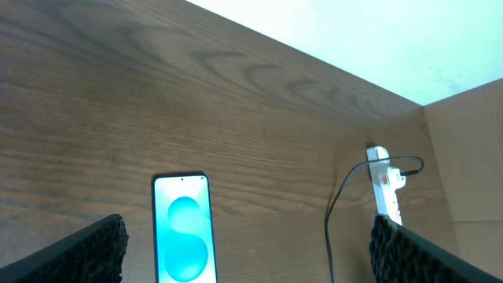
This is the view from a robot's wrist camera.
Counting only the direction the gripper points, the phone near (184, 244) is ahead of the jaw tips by 6.2 inches.
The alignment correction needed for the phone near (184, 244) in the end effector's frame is 3.4 inches left and 7.1 inches down.
